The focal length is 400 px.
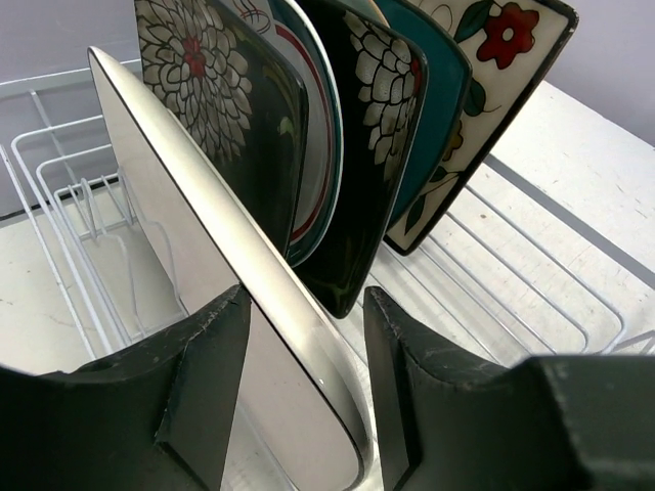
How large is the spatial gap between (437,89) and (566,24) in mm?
83

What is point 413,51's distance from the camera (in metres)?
0.183

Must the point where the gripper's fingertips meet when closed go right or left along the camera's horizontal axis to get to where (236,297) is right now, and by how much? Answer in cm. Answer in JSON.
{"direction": "left", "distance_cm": 2.2}

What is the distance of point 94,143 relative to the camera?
1.181 feet

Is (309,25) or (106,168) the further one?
(106,168)

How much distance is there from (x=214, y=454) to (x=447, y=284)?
0.307m

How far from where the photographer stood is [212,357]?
4.01 inches

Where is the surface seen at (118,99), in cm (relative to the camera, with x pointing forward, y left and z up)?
(19.6, 9.9, 7.4)

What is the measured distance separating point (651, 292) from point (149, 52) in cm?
52.4

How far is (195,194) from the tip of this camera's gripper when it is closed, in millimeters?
64

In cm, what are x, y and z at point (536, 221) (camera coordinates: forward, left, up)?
(45.4, -24.7, 3.2)

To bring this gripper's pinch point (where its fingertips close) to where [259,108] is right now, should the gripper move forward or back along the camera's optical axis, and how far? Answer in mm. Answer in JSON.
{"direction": "forward", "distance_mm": 73}

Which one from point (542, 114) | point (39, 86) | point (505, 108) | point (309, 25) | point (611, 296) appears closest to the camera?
point (309, 25)

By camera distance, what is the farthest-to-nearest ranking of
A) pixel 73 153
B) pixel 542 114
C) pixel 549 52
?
pixel 542 114 > pixel 73 153 > pixel 549 52

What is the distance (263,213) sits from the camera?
24.6cm

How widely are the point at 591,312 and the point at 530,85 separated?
24.1 centimetres

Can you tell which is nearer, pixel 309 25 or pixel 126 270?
pixel 309 25

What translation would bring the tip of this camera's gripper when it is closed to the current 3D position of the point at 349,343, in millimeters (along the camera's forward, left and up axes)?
(168, -29, -57)

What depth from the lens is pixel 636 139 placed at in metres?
0.617

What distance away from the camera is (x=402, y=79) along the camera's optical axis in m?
0.205

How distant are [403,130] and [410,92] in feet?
0.062

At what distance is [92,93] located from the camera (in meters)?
0.335

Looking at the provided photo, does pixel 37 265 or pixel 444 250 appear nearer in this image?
pixel 37 265

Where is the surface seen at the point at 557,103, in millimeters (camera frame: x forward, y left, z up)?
(642, -383, 235)

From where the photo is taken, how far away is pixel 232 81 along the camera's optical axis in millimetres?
237

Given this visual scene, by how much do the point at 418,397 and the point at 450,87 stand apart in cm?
25.0

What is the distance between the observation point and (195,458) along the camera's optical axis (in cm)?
8.9
